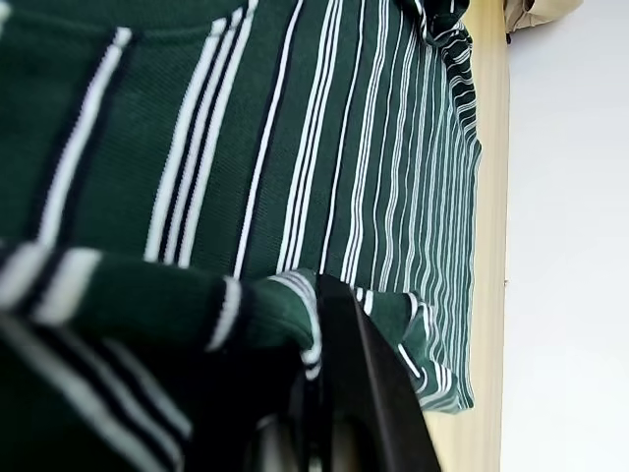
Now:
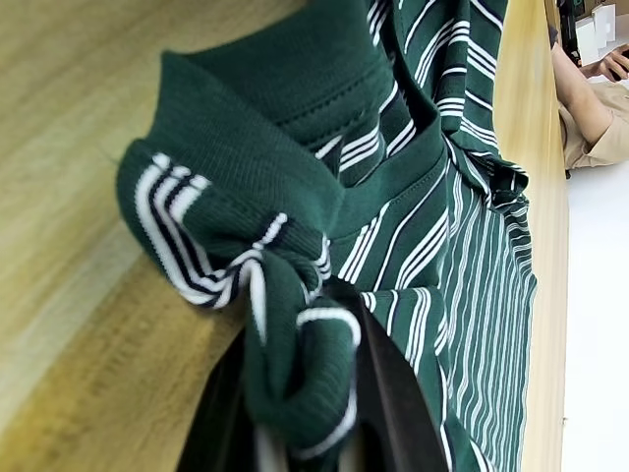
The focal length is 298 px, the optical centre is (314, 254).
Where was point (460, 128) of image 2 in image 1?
out of view
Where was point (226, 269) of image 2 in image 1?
moved
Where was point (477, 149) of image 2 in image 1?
out of view
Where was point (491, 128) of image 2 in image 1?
out of view
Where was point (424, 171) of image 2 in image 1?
out of view
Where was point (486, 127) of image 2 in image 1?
out of view
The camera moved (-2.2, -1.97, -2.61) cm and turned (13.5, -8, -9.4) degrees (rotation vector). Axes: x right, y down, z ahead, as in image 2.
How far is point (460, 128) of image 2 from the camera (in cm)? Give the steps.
Same point in image 1: out of view, so can't triangulate
Depth by eye ≈ 21.6 cm
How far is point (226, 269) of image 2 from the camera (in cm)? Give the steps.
Same point in image 1: it moved, so can't triangulate
Depth by eye ≈ 7.3 cm
